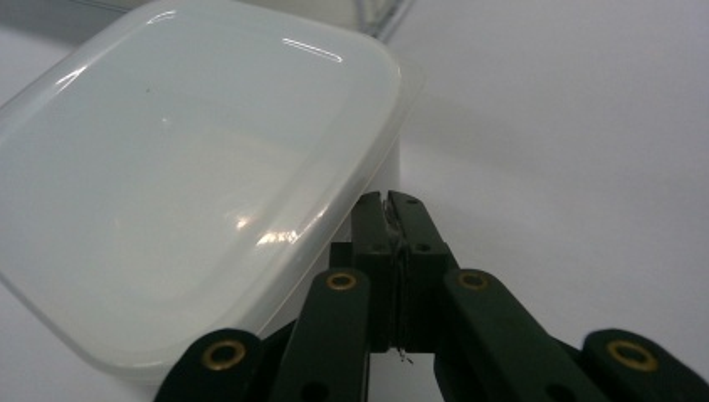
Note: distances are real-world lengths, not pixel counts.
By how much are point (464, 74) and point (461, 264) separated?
0.11m

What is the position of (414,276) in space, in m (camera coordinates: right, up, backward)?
(0.013, -0.016, -0.077)

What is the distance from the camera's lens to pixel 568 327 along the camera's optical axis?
130 mm

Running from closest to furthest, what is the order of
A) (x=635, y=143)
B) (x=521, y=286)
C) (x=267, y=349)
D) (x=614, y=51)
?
(x=267, y=349) → (x=521, y=286) → (x=635, y=143) → (x=614, y=51)

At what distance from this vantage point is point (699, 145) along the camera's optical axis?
0.16 meters

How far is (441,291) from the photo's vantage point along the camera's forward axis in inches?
2.86

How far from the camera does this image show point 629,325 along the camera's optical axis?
12.8 cm

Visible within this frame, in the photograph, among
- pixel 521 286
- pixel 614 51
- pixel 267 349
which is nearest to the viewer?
pixel 267 349

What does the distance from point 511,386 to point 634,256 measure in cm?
12.6

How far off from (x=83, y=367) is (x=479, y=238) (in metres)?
0.17

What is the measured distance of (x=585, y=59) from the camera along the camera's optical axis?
7.40 inches

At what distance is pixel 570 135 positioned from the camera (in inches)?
6.60

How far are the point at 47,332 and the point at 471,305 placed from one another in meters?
0.18

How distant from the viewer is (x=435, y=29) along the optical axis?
0.704ft

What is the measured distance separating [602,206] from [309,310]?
0.14 metres

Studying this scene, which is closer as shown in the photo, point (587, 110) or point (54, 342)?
point (54, 342)

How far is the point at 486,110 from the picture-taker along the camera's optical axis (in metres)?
0.18

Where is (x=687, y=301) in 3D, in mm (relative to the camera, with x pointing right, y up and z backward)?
(118, -36, -129)

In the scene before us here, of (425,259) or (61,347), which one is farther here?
(61,347)

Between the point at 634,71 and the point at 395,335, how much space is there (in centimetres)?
18.9

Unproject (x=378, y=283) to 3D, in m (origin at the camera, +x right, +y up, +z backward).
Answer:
(0.005, -0.018, -0.078)

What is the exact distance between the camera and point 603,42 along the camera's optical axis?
0.631 feet
